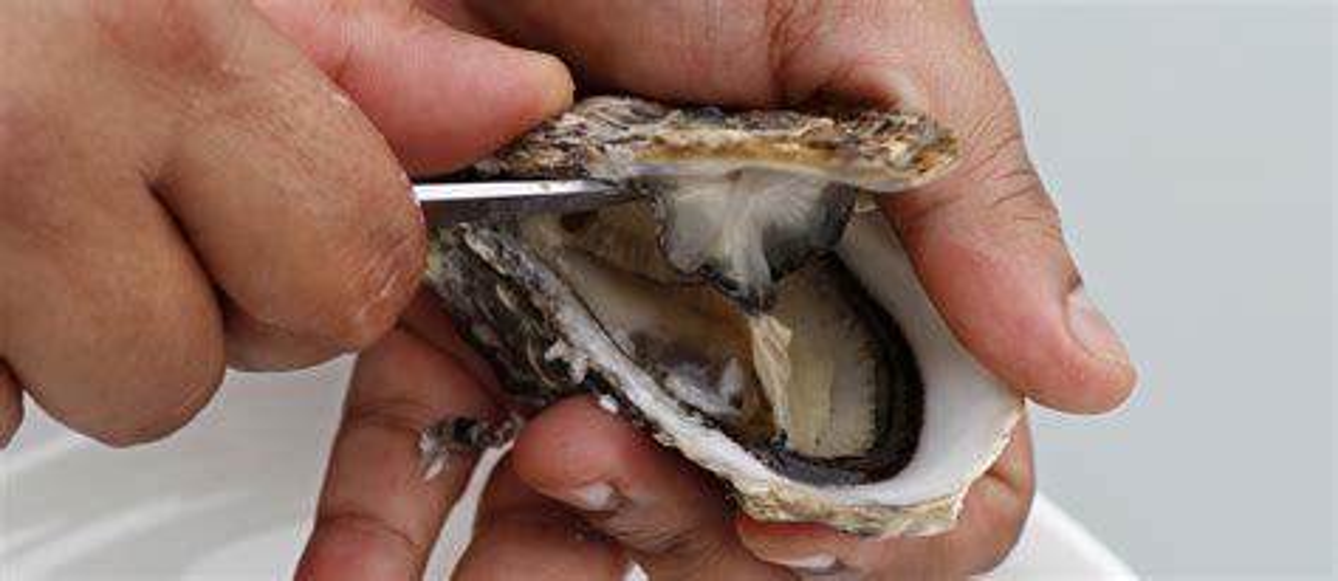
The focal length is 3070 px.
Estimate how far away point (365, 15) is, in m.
0.450
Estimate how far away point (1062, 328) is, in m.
0.421
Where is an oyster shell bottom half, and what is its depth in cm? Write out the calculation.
Location: (740, 306)
Edge pixels: (475, 170), (1006, 441)
Apparent size = √((1006 - 475)² + (441 - 170)²) = 596 px
Actual size ≈ 8.3 cm
Distance from the camera = focal length · actual size / apparent size = 3070 · 8.3 / 596 = 42.8 cm
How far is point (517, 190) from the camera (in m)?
0.406
